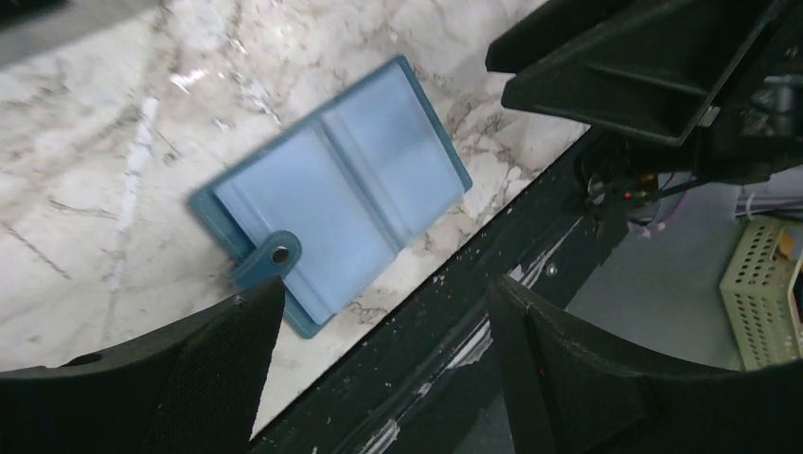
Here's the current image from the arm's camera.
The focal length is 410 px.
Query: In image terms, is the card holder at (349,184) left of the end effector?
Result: Yes
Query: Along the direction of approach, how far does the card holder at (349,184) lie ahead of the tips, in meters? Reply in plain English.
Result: Only counting the approach direction, the card holder at (349,184) is forward of the fingertip plane by 0.097 m.
